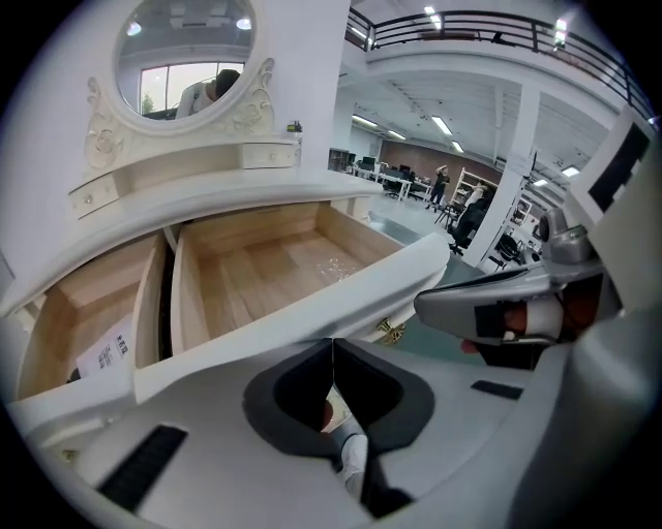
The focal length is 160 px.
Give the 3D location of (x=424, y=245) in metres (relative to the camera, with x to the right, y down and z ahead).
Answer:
(0.133, -0.027, 0.201)

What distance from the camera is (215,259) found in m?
0.265

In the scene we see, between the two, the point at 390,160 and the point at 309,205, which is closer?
the point at 309,205

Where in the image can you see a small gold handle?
(391, 330)

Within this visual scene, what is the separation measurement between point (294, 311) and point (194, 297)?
16.1cm

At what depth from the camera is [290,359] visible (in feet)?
0.240

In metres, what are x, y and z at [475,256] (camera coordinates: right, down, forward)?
(1.905, -0.103, 1.623)

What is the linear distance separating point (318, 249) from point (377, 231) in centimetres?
13.2

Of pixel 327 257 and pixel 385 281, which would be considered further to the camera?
pixel 327 257

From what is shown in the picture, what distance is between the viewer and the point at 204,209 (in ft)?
0.579

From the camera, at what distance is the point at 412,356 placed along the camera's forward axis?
0.072 meters

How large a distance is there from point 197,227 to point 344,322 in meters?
0.300

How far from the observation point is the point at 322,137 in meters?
0.609

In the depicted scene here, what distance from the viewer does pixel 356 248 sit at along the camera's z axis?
32.5 centimetres

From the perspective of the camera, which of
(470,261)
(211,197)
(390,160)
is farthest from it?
(390,160)

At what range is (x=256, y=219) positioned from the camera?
300 millimetres

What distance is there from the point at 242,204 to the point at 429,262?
268mm

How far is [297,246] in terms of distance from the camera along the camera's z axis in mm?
338
